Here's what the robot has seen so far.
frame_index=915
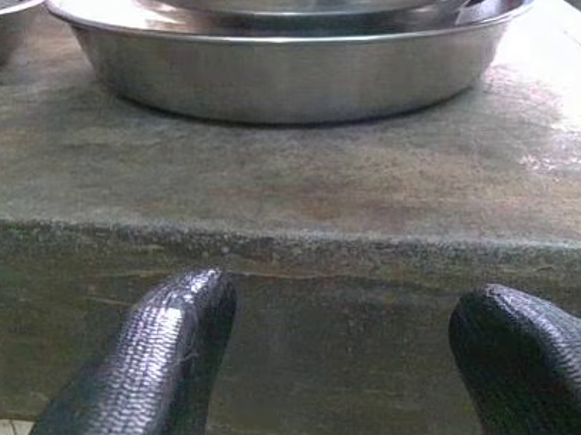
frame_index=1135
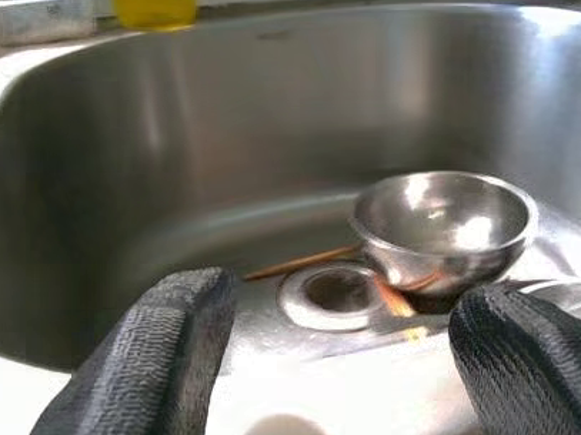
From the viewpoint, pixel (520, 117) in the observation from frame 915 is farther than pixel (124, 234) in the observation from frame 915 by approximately 57 mm.
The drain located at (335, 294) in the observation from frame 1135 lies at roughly 514 mm from the camera.
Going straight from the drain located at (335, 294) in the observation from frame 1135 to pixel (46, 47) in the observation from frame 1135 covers 312 mm.
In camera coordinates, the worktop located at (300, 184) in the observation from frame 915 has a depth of 160 mm.
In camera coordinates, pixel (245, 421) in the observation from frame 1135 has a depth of 97 mm.
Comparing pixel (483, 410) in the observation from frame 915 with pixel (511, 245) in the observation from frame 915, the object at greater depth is pixel (511, 245) in the observation from frame 915.
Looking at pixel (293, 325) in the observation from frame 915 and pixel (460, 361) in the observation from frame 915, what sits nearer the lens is pixel (460, 361) in the observation from frame 915.
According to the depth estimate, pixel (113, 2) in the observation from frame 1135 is 511 mm from the camera.
